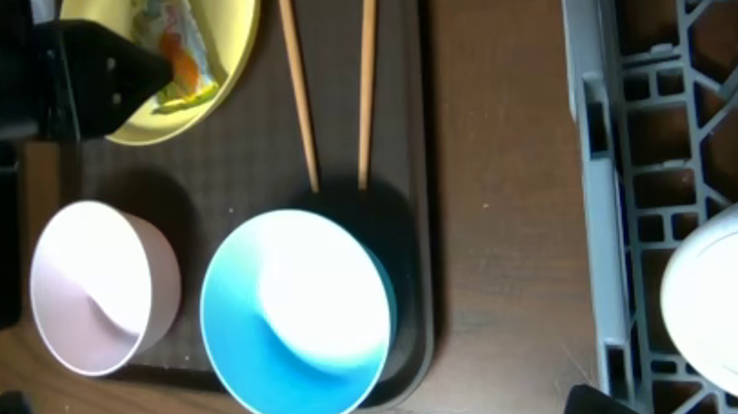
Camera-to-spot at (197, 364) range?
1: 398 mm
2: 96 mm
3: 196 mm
1: 398 mm
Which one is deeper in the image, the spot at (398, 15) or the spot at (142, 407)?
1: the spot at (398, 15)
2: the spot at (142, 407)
2: the spot at (142, 407)
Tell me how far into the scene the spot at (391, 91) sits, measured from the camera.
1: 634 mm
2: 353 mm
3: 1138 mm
2: 353 mm
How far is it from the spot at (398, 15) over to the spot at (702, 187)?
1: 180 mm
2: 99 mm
1: 180 mm
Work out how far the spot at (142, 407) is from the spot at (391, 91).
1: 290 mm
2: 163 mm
1: 290 mm
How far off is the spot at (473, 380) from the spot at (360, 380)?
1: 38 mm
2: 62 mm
2: 62 mm
